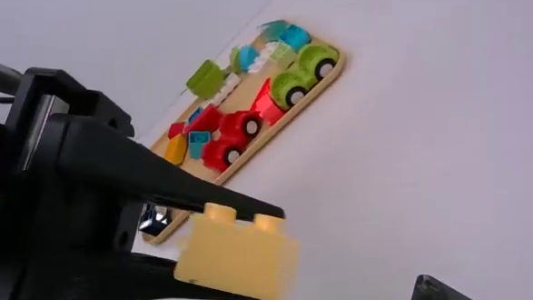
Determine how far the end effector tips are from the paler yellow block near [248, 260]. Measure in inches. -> 0.6 inches
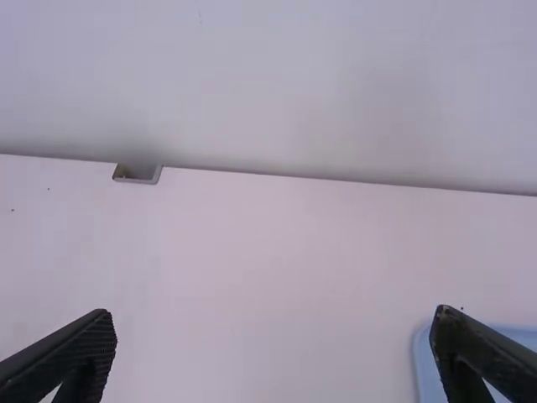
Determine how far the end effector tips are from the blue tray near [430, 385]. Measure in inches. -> 11.9 inches
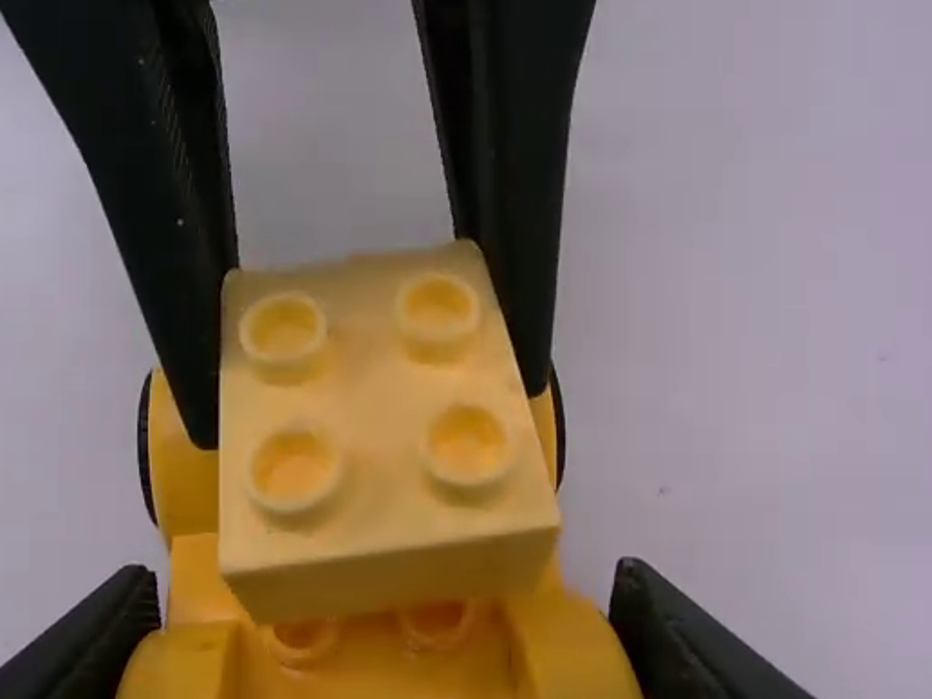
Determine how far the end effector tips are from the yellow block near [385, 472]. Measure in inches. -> 1.3 inches
